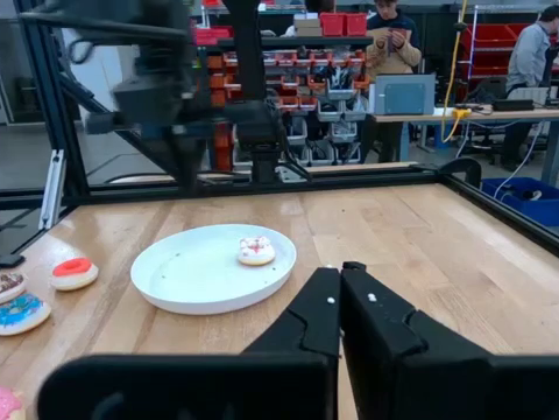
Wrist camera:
<question>What's the depth of pixel (64,82) in this frame? (in centimeters) A rough figure will do. Don't use digits.</question>
<answer>sixty-seven centimetres</answer>
<question>distance from camera to pixel (466,118)? (in centimeters) A rough figure will do. Don't use digits.</question>
<answer>two hundred twenty centimetres</answer>
<question>So how far away from us is pixel (358,260) in this picture? (in centimeters) A rough figure will do. Don't use digits.</question>
<answer>forty-nine centimetres</answer>
<question>In this picture, how far from the camera is pixel (356,22)? (in centimeters) A rough figure will do. Don't use digits.</question>
<answer>two hundred twenty-seven centimetres</answer>
<question>Roughly how far is pixel (117,22) from pixel (64,82) in the actual scene? (in centimeters) A rough figure will do. Don't use digits.</question>
<answer>forty-five centimetres</answer>
<question>Depth of pixel (117,22) from the viewer? (in centimeters) A rough figure will do. Don't use digits.</question>
<answer>thirty centimetres</answer>
<question>Could you estimate how far pixel (496,333) is from the camera? (in centimeters) A rough figure will do. Don't use digits.</question>
<answer>thirty-four centimetres</answer>
